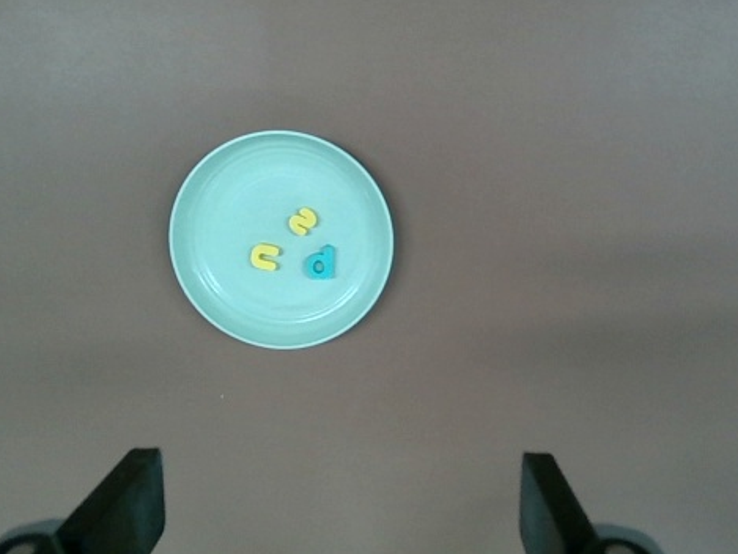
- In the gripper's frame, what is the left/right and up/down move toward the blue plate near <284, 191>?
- 0.080 m to the left and 0.063 m up
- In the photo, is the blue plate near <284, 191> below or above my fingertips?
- above
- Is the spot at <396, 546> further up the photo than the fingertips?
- no
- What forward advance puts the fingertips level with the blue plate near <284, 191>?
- 0.400 m
